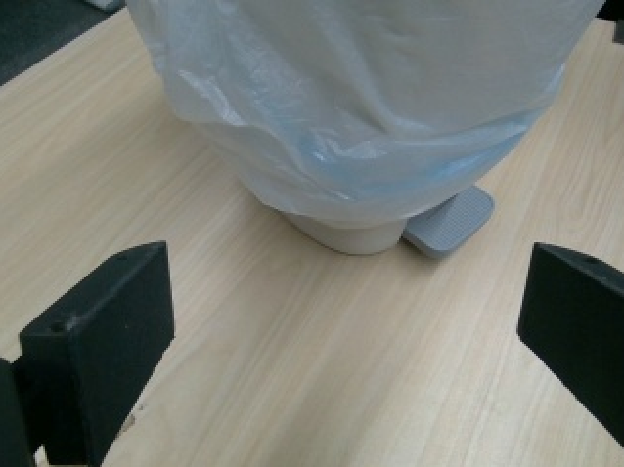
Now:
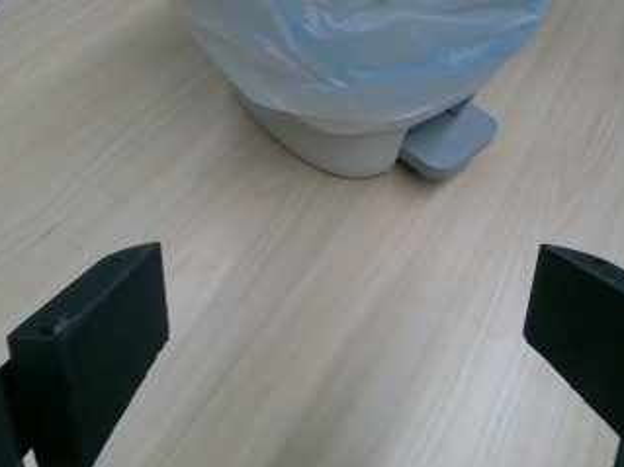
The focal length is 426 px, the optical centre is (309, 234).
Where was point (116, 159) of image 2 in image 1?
[133, 241]
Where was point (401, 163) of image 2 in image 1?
[404, 241]
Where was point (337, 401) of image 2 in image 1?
out of view
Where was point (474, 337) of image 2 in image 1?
[478, 415]
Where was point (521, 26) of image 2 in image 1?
[512, 136]
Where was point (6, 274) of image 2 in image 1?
hidden
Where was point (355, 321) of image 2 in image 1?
[365, 402]
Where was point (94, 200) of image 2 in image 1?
hidden
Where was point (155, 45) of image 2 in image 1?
[165, 120]
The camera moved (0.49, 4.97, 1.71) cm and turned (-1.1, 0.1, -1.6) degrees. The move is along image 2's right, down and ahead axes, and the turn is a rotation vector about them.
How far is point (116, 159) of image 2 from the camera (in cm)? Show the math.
Match in image 1: (133, 241)
Lens distortion: small
Without the rotation = (133, 241) rotated by (1.1, -0.1, 1.6) degrees = (132, 228)
Shift in y = 228 − 159 = 69 px
Pixels from centre = 228 − 234 = -6 px
Depth = (focal length × move down − pixels from centre × move ahead) / shift = (426 × 4.97 − (-6) × 1.71) / 69 = (2117.22 − (-10.26)) / 69 = 2127.48 / 69 = 30.8 cm
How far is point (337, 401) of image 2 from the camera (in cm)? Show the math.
Match in image 1: out of view, so can't triangulate
Depth by eye ≈ 22.6 cm
